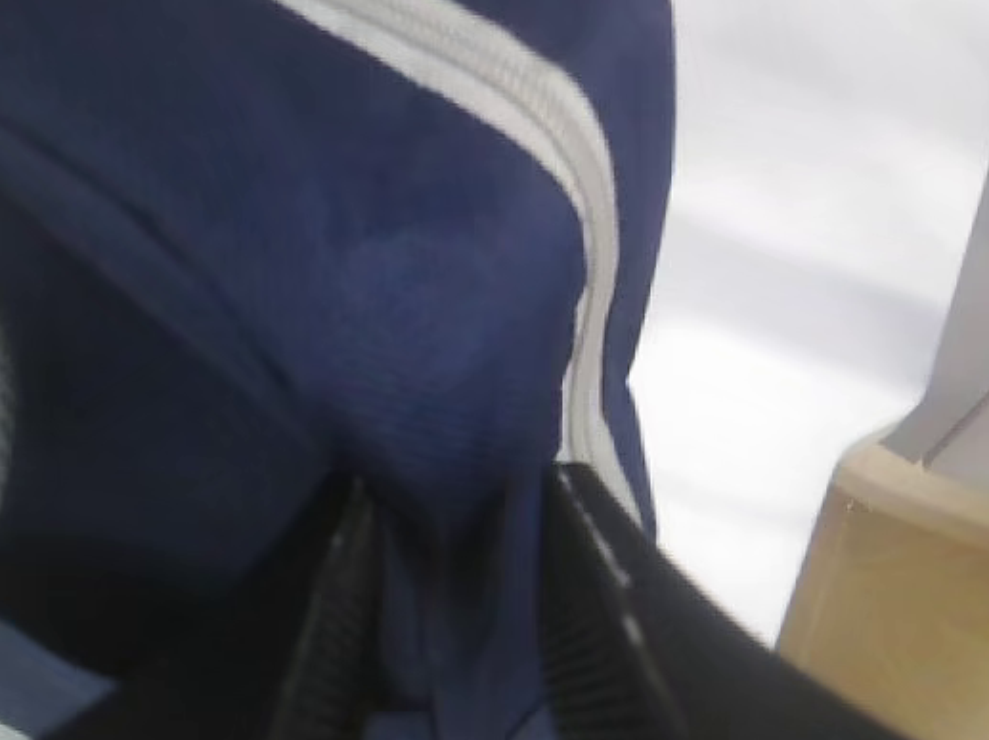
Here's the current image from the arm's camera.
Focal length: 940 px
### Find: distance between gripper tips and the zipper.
6.2cm, roughly.

